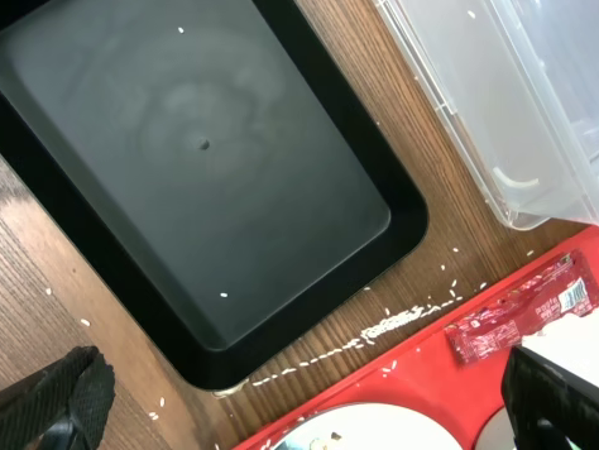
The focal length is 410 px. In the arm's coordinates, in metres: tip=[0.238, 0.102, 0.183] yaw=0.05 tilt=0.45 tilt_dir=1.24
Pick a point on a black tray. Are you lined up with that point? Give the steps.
Black tray: pixel (204, 161)
Spot straight below the gripper: (257, 259)
Gap right in the picture: about -0.037 m
Gap up in the picture: about 0.068 m
Picture right, in the arm's axes = (cos(yaw), sin(yaw)) = (cos(0.05), sin(0.05)) = (0.999, 0.050)
Picture up, in the arm's axes = (-sin(yaw), cos(yaw)) = (-0.050, 0.999)
Move = gap right * picture right + gap up * picture up = -0.037 * (0.999, 0.050) + 0.068 * (-0.050, 0.999) = (-0.040, 0.066) m
Goal = tip + move = (0.238, 0.102) + (-0.040, 0.066) = (0.198, 0.168) m
Length of the move = sqrt((-0.040)^2 + 0.066^2) = 0.077 m
Lined up (within 0.02 m)? 0.077 >= 0.02, so no
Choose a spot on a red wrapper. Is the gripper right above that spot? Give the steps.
Red wrapper: pixel (557, 291)
Spot straight below the gripper: (257, 259)
Gap right in the picture: about 0.233 m
Gap up in the picture: about -0.027 m
Picture right, in the arm's axes = (cos(yaw), sin(yaw)) = (cos(0.05), sin(0.05)) = (0.999, 0.050)
Picture up, in the arm's axes = (-sin(yaw), cos(yaw)) = (-0.050, 0.999)
Move = gap right * picture right + gap up * picture up = 0.233 * (0.999, 0.050) + (-0.027) * (-0.050, 0.999) = (0.234, -0.015) m
Goal = tip + move = (0.238, 0.102) + (0.234, -0.015) = (0.472, 0.087) m
Length of the move = sqrt(0.234^2 + (-0.015)^2) = 0.234 m
Lined up (within 0.02 m)? 0.234 >= 0.02, so no
